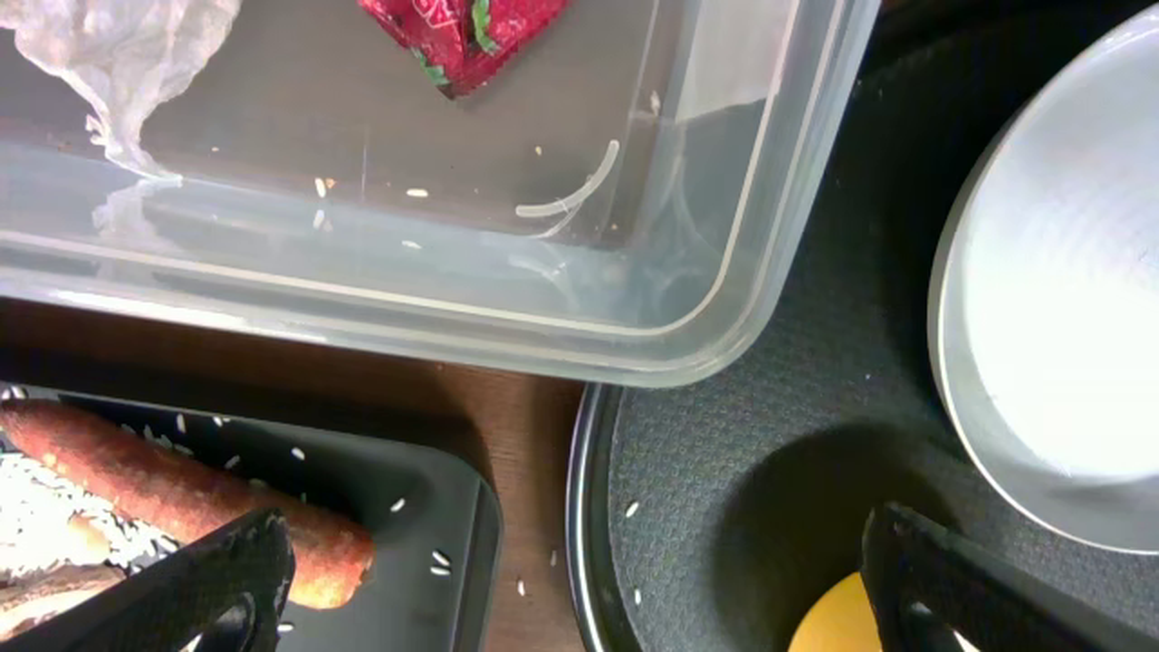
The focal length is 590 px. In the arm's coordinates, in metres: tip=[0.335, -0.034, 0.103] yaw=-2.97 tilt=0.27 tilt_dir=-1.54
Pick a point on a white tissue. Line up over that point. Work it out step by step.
White tissue: pixel (127, 47)
Where the gripper would land: (565, 367)
Error right in the picture: about -0.121 m
Error up in the picture: about 0.095 m
Picture right, in the arm's axes = (cos(yaw), sin(yaw)) = (cos(-2.97), sin(-2.97)) = (-0.985, -0.171)
Picture up, in the arm's axes = (-sin(yaw), cos(yaw)) = (0.171, -0.985)
Move = error right * picture right + error up * picture up = -0.121 * (-0.985, -0.171) + 0.095 * (0.171, -0.985) = (0.135, -0.073) m
New position = tip + move = (0.335, -0.034) + (0.135, -0.073) = (0.470, -0.107) m
Distance to move = sqrt(0.135^2 + (-0.073)^2) = 0.153 m
Lined up before moving (within 0.02 m)? 0.153 >= 0.02, so no
